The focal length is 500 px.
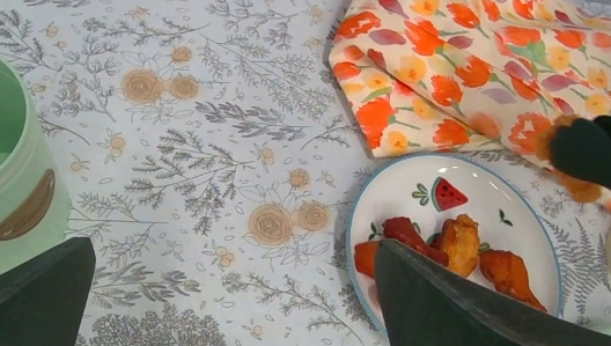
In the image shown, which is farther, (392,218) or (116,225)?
(392,218)

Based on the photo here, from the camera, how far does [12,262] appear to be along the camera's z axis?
13.58 inches

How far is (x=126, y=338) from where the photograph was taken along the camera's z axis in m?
0.369

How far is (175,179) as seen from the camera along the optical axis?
43.6 cm

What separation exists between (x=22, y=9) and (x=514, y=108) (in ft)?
1.636

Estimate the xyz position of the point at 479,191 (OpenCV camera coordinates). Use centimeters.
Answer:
(16.9, 1.9, 51.3)

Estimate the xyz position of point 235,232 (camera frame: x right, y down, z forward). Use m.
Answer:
(-0.062, 0.052, 0.432)

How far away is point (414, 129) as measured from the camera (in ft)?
1.684

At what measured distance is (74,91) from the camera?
1.455 ft

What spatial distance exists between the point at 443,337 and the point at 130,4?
498 millimetres

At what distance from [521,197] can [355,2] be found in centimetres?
25.7

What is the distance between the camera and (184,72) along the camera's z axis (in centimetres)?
48.7

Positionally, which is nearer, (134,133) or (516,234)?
(134,133)

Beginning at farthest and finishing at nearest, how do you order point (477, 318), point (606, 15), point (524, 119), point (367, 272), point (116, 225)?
1. point (606, 15)
2. point (524, 119)
3. point (367, 272)
4. point (116, 225)
5. point (477, 318)

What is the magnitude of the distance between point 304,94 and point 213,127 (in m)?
0.105

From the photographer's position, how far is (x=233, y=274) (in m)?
0.415

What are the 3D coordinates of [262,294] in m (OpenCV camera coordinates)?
(-0.037, 0.102, 0.416)

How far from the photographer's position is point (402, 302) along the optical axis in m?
0.128

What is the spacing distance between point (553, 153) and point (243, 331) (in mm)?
275

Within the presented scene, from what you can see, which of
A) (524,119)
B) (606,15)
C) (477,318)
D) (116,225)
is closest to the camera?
(477,318)

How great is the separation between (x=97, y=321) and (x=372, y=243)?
236 mm

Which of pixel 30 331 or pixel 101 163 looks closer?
pixel 30 331

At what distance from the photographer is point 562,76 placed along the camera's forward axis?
571mm
